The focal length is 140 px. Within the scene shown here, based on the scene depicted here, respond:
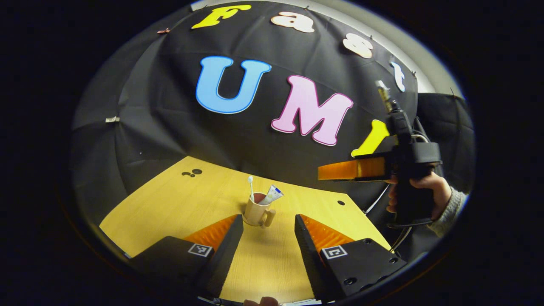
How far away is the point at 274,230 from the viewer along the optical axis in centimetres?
41.1

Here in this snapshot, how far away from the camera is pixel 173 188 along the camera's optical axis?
0.426 m

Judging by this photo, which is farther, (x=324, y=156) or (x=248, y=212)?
(x=324, y=156)

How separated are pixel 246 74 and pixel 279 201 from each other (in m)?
0.665

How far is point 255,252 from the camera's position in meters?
0.299

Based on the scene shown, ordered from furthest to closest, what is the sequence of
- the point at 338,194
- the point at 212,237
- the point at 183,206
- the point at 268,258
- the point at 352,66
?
the point at 338,194
the point at 352,66
the point at 183,206
the point at 268,258
the point at 212,237

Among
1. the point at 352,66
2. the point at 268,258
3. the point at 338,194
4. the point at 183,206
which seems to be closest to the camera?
the point at 268,258

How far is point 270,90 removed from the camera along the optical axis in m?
0.526

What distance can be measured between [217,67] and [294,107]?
41.8cm

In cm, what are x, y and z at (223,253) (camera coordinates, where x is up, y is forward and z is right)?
(-8.0, 7.1, -3.5)

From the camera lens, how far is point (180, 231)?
10.62 inches

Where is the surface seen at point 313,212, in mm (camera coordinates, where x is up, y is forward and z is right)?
(-297, 570, 194)

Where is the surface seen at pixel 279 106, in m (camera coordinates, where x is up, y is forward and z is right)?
(0.254, 0.562, 0.036)

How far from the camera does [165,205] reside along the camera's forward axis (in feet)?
1.086

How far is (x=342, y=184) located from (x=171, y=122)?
1.102 m

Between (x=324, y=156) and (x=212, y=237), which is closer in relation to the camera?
(x=212, y=237)

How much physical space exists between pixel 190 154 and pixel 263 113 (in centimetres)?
49.4

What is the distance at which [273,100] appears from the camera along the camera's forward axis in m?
0.549

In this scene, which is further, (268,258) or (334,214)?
(334,214)

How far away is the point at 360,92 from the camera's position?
1.718 ft

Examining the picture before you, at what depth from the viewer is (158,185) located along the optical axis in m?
0.397

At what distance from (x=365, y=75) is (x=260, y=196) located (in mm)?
845

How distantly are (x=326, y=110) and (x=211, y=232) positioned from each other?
2.158 ft
